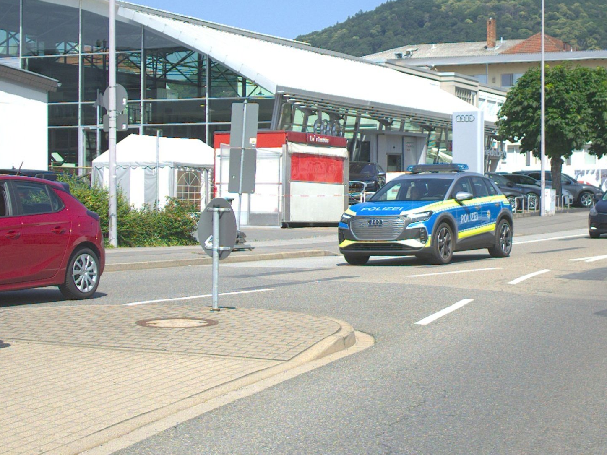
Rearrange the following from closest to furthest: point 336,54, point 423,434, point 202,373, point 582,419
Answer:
1. point 423,434
2. point 582,419
3. point 202,373
4. point 336,54

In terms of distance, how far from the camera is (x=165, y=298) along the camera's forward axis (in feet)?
54.6

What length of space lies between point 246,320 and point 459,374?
2.84 metres

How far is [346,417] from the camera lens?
30.5ft

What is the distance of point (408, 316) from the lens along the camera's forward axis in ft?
50.1

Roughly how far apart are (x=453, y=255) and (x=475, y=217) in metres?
1.06

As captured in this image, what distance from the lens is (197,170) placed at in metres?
44.8

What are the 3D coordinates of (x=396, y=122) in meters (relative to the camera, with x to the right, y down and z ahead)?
(3.95, -4.43, 61.20)

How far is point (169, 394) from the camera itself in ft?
32.8

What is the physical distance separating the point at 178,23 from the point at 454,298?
133 feet

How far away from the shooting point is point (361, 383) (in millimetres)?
10600

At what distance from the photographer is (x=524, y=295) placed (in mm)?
18605

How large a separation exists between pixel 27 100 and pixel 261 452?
40.3 m

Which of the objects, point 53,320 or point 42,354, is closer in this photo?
point 42,354

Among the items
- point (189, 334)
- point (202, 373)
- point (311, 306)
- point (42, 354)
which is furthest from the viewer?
point (311, 306)

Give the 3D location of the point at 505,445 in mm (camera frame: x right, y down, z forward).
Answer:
(1177, 1265, 8404)

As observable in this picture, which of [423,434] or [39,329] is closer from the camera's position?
[423,434]

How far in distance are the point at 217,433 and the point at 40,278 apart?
24.2ft

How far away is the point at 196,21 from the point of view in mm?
60346

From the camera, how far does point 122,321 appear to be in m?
13.2

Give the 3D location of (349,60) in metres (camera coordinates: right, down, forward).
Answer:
(2.30, -8.28, 71.73)

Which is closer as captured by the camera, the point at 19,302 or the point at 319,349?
the point at 319,349

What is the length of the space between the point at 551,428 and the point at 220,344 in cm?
387
